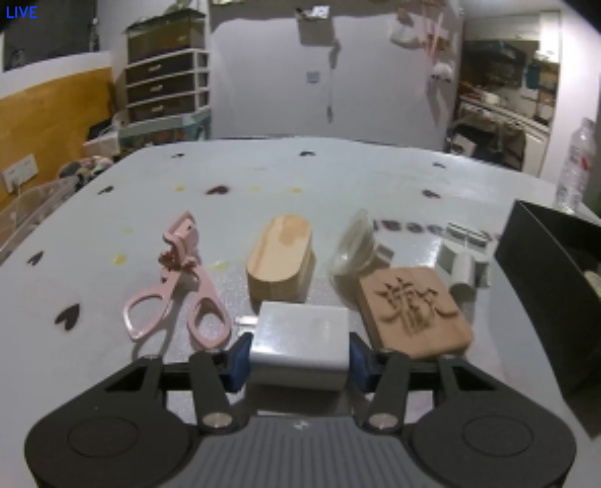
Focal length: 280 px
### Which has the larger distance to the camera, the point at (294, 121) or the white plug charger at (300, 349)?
the point at (294, 121)

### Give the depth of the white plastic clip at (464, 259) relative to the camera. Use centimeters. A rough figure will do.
20 centimetres

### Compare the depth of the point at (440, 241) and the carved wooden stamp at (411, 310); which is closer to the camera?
the carved wooden stamp at (411, 310)

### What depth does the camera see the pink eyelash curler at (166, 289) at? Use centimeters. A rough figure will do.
18 centimetres

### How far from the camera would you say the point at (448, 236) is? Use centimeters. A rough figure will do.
25 centimetres

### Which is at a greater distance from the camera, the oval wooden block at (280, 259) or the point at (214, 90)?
the point at (214, 90)

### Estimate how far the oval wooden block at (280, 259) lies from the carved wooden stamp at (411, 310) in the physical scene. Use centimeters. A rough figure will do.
10 centimetres

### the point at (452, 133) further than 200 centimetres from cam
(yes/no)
no

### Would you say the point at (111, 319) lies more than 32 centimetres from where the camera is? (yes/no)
no

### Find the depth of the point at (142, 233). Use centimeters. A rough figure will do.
27 centimetres

